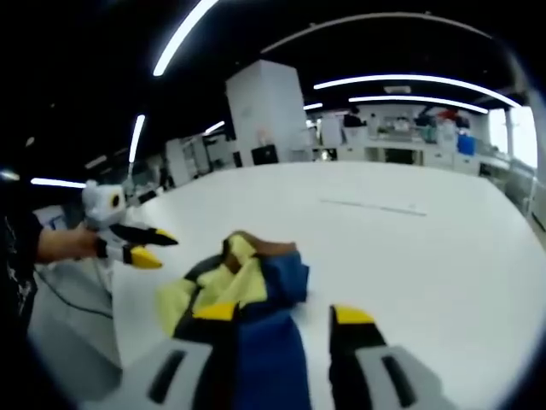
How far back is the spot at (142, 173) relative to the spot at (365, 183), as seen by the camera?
3.560 metres
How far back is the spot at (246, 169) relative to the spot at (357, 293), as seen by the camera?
1.139 metres
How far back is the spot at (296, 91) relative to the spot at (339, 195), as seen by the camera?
2.382 metres
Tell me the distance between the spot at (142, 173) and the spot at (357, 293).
6.010 metres
